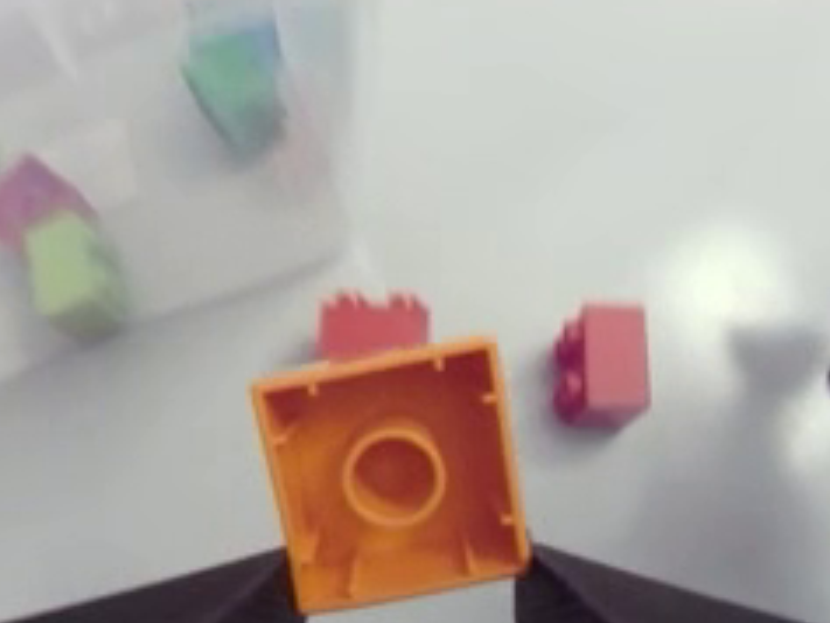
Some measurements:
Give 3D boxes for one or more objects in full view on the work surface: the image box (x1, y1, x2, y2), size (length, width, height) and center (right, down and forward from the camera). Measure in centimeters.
1. red toy block: [553, 304, 651, 427], [3.1, 2.5, 3.1], [5.5, 2.0, 23.6] cm

